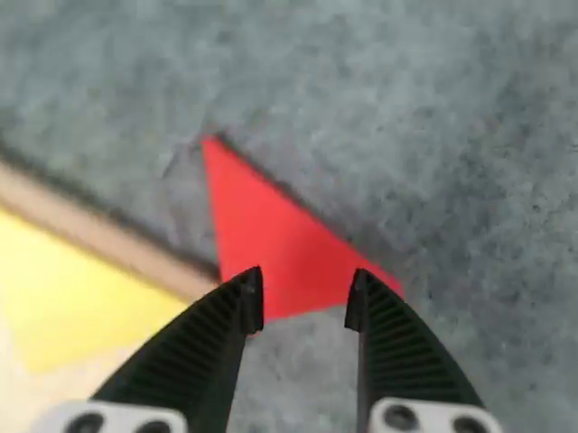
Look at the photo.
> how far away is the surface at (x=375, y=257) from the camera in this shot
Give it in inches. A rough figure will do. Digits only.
7
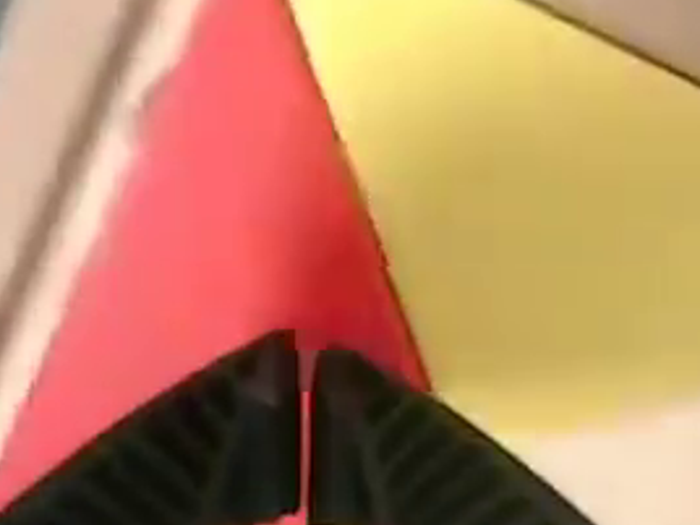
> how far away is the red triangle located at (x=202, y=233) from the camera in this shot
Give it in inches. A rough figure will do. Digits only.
5
